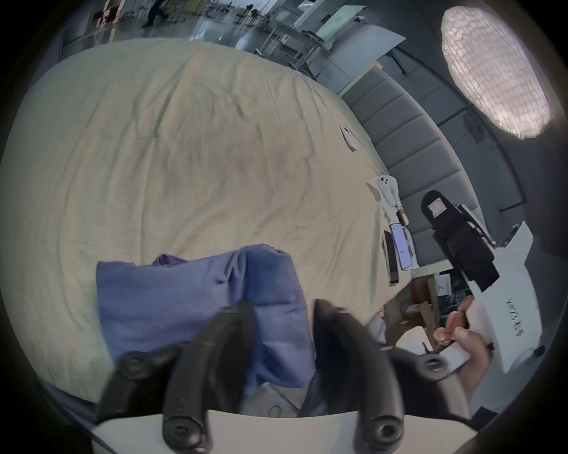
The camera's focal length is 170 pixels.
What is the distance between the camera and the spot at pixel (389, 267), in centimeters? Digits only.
41.2
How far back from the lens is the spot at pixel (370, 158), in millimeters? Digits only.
627
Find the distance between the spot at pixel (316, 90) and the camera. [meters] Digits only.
0.662
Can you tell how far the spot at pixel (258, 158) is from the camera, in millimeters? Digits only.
285
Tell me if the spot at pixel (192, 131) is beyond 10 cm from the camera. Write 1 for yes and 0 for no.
1
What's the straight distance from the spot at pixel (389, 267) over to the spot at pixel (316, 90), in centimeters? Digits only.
86.3
